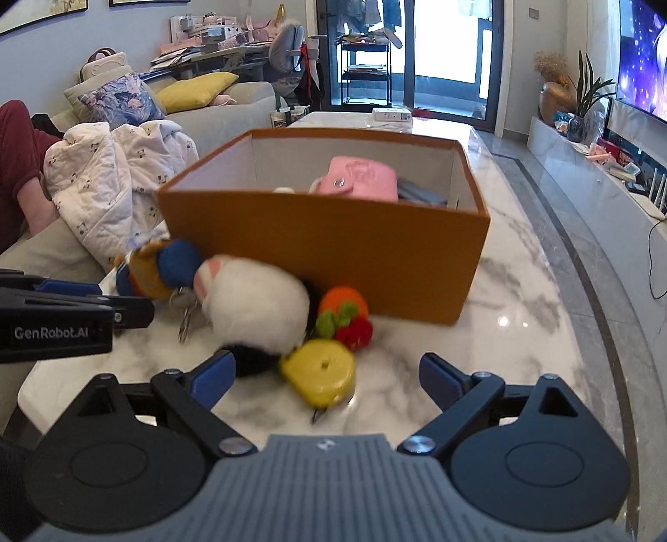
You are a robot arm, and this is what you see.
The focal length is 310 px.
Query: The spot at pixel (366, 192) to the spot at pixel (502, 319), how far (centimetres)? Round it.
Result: ~19 cm.
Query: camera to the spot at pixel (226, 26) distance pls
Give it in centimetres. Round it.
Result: ~175 cm.
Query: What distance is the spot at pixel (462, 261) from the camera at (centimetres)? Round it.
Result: ~23 cm.
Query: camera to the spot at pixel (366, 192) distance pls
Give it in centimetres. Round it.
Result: ~29 cm.
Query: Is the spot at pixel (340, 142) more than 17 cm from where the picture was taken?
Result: Yes.
